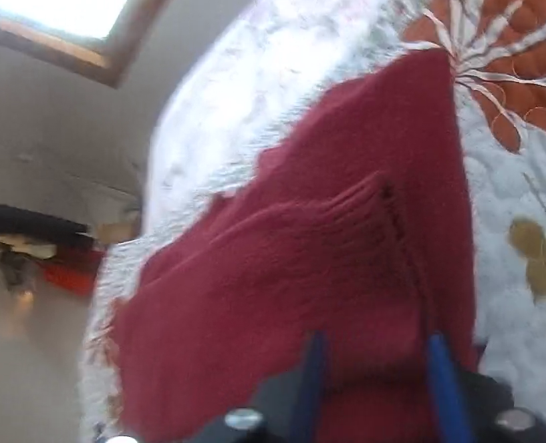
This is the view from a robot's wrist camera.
I need to know: is the surface at (150,47) over 500 centimetres from the camera? Write 1 for yes and 0 for no.
0

I'd like the distance from the camera to the surface at (166,124). No need to be exact.
Roughly 150 centimetres

What is the distance between the camera and the surface at (394,316)? No need to be exact.
Roughly 15 centimetres

